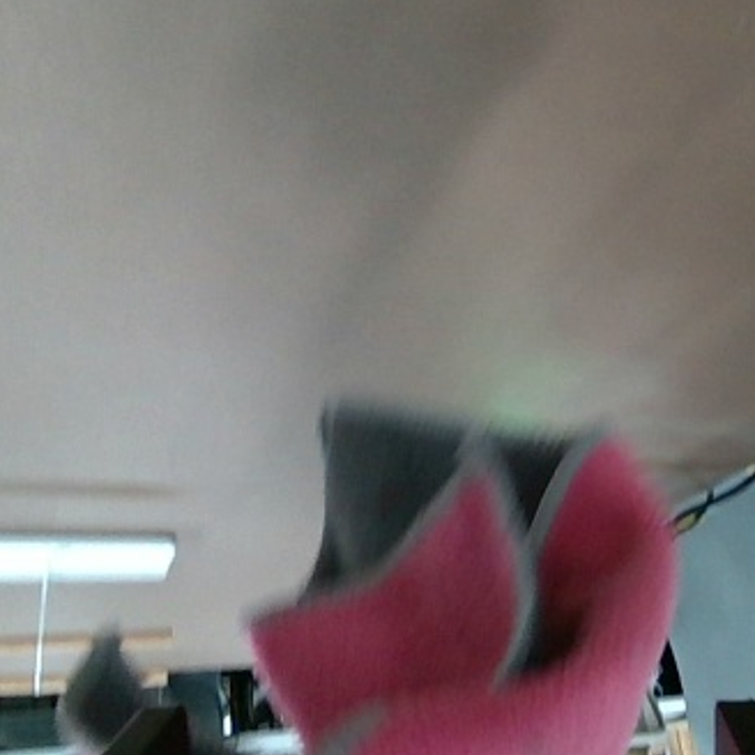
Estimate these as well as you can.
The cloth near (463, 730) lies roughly 0.01 m from the fingertips.
